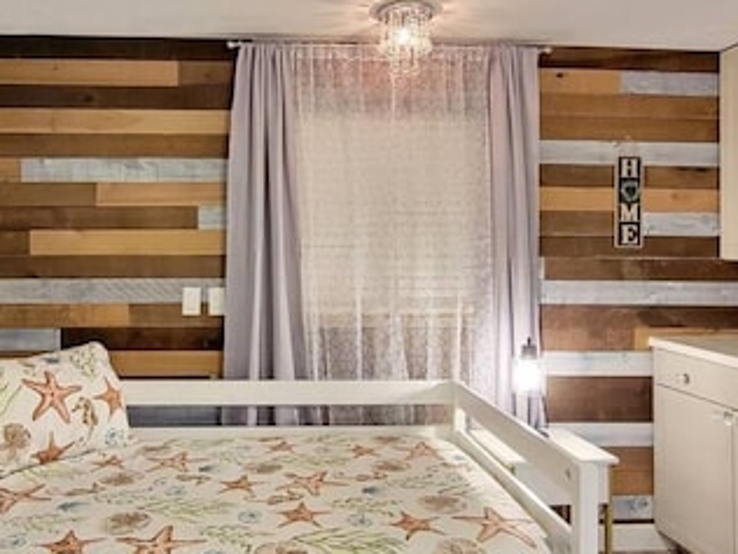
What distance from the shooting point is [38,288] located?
3002mm

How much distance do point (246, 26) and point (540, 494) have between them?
6.84 feet

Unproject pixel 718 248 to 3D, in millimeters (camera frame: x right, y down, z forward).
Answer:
(1495, -130, 3465)

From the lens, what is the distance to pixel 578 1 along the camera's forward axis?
264 cm

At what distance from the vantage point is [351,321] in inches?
123

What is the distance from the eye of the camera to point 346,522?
2024mm

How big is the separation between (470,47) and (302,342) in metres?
1.40

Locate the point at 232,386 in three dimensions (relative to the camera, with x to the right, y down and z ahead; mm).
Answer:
(-535, 420, 2924)

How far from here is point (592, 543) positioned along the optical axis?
1.99 m

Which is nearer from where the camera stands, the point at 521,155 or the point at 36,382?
the point at 36,382

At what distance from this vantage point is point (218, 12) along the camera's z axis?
105 inches

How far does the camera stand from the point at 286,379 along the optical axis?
3004mm

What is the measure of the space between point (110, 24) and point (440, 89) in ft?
4.42

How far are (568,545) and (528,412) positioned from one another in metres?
1.20

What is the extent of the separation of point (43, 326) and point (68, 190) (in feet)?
1.85

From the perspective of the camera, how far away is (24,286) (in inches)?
118

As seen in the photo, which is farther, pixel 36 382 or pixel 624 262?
pixel 624 262

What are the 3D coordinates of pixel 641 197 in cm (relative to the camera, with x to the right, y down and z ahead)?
(116, -35, 340)

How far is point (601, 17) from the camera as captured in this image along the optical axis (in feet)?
9.35

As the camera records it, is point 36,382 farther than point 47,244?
No

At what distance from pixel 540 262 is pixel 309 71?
1.26m
